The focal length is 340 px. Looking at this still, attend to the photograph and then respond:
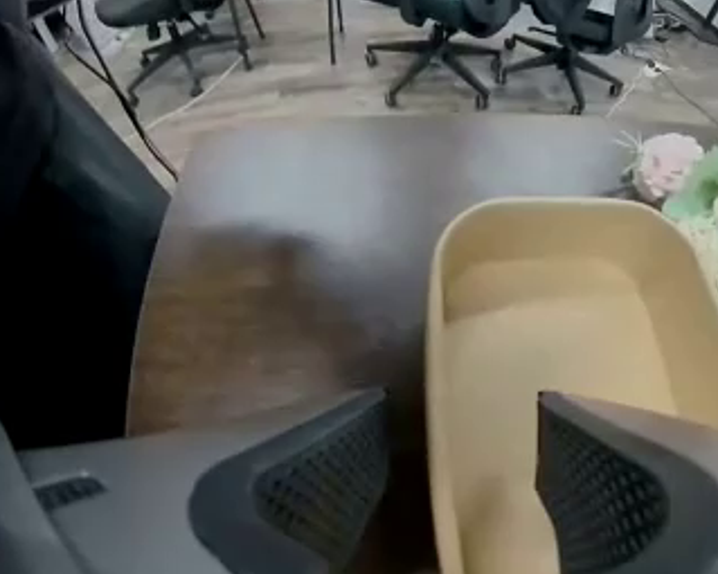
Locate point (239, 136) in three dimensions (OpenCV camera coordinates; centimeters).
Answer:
(-8.0, -9.2, 21.0)

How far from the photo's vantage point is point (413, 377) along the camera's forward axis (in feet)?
0.46

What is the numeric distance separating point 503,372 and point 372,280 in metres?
0.07

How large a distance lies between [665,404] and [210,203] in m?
0.25

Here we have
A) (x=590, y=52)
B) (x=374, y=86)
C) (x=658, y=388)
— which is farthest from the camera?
(x=374, y=86)

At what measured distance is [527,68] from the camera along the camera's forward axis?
1257 mm

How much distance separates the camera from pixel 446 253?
4.72 inches

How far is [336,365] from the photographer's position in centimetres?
14.6

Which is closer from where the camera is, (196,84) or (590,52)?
(590,52)

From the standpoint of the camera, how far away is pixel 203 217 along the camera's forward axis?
185mm

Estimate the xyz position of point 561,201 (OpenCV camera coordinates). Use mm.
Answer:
(77, -32, 113)

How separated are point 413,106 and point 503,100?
410mm

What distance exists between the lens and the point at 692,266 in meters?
0.10

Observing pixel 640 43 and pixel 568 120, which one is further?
pixel 640 43

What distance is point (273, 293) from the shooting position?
0.16m

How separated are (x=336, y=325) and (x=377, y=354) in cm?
2.2

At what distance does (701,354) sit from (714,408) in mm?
23

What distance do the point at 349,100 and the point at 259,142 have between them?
52.88 inches

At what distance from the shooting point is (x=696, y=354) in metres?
0.10

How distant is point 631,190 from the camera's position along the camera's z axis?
0.520ft

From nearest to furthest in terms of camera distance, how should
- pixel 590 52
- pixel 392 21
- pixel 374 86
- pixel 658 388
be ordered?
pixel 658 388, pixel 590 52, pixel 374 86, pixel 392 21

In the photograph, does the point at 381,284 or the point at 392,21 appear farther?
the point at 392,21

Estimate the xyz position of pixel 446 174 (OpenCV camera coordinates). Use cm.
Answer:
(4.7, -6.3, 18.0)
